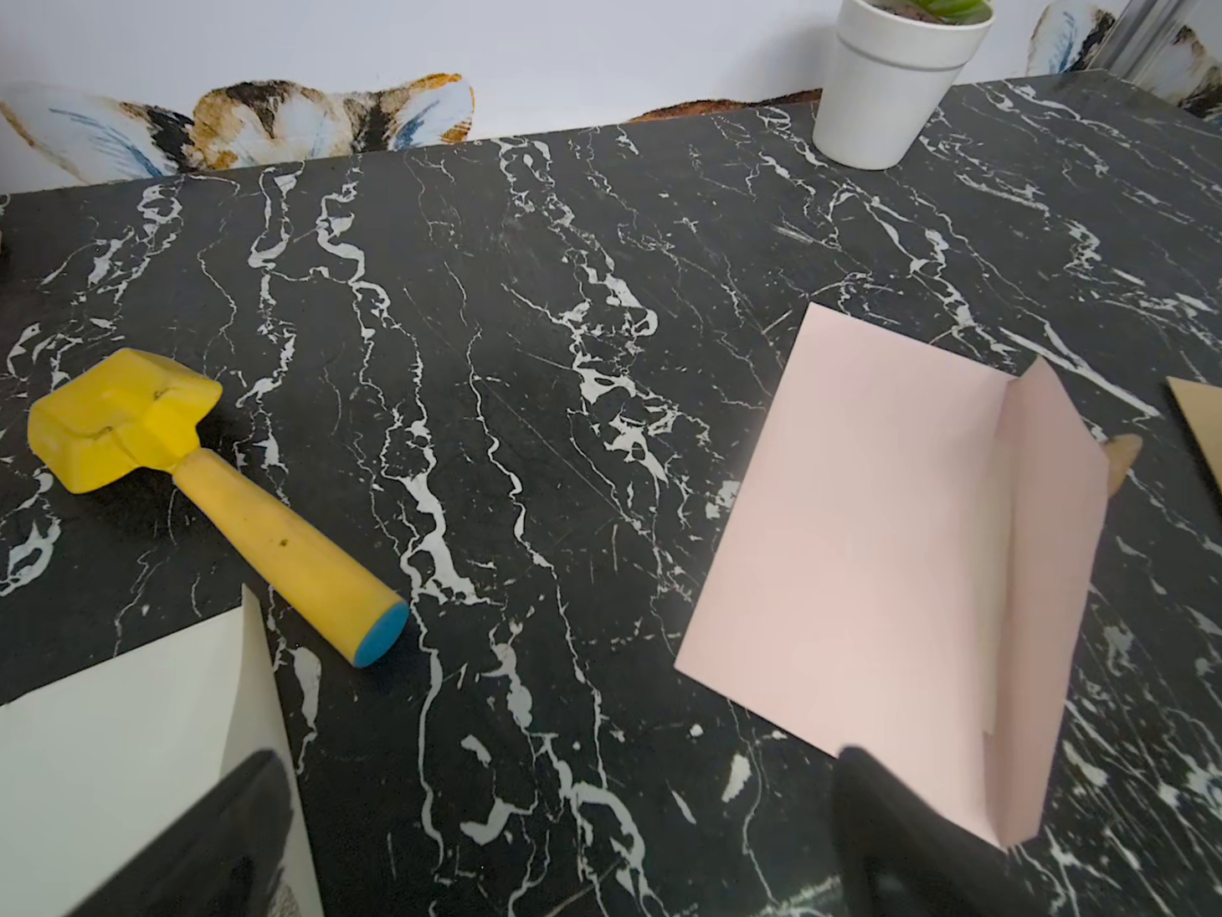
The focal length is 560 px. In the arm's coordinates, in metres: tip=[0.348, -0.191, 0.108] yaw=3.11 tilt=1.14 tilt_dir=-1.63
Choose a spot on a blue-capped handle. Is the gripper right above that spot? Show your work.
Blue-capped handle: pixel (192, 477)
Going straight down, the gripper lands at: (540, 848)
Offset right in the picture: about -0.133 m
Offset up in the picture: about 0.106 m
Picture right, in the arm's axes = (cos(yaw), sin(yaw)) = (cos(3.11), sin(3.11)) = (-1.000, 0.032)
Picture up, in the arm's axes = (-sin(yaw), cos(yaw)) = (-0.032, -1.000)
Move = offset right * picture right + offset up * picture up = -0.133 * (-1.000, 0.032) + 0.106 * (-0.032, -1.000) = (0.130, -0.110) m
Target = tip + move = (0.348, -0.191) + (0.130, -0.110) = (0.478, -0.301) m
Distance to move = sqrt(0.130^2 + (-0.110)^2) = 0.170 m
Lined up (within 0.02 m)? 0.170 >= 0.02, so no
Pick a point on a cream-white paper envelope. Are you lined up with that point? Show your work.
Cream-white paper envelope: pixel (63, 799)
Going straight down, the gripper lands at: (540, 848)
Offset right in the picture: about -0.146 m
Offset up in the picture: about 0.011 m
Picture right, in the arm's axes = (cos(yaw), sin(yaw)) = (cos(3.11), sin(3.11)) = (-1.000, 0.032)
Picture up, in the arm's axes = (-sin(yaw), cos(yaw)) = (-0.032, -1.000)
Move = offset right * picture right + offset up * picture up = -0.146 * (-1.000, 0.032) + 0.011 * (-0.032, -1.000) = (0.146, -0.016) m
Target = tip + move = (0.348, -0.191) + (0.146, -0.016) = (0.494, -0.207) m
Distance to move = sqrt(0.146^2 + (-0.016)^2) = 0.147 m
Lined up (within 0.02 m)? 0.147 >= 0.02, so no
